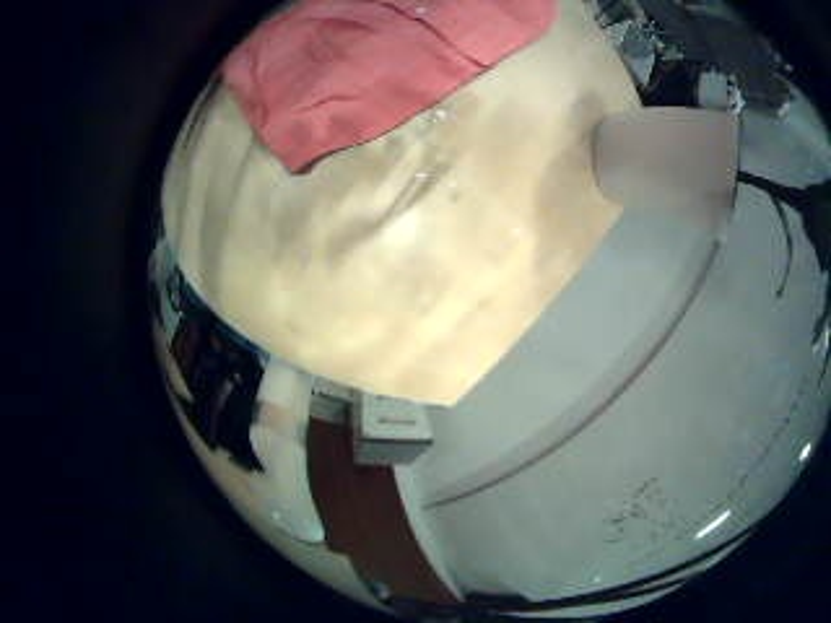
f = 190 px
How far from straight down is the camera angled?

36°

